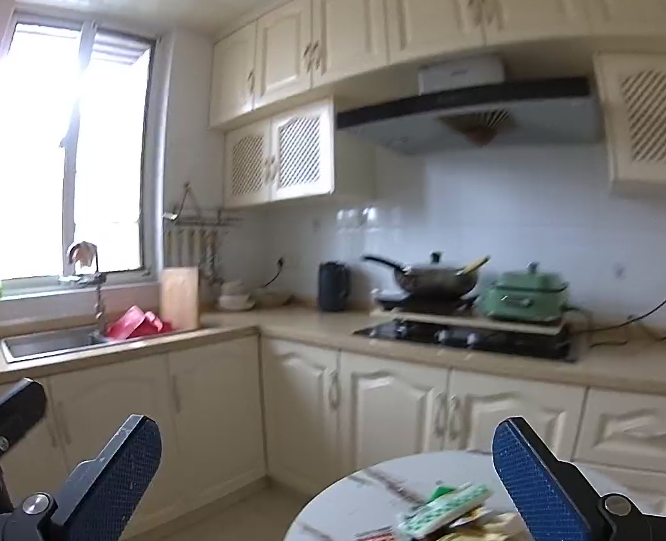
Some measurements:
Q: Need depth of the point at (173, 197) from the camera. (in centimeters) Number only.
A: 176.4
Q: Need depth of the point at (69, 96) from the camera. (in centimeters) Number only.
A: 144.4
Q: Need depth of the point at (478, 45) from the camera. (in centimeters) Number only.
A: 103.9
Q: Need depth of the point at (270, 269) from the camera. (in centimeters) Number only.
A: 216.5
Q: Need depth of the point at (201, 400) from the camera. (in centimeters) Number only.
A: 125.7
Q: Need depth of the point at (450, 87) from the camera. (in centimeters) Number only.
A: 113.9
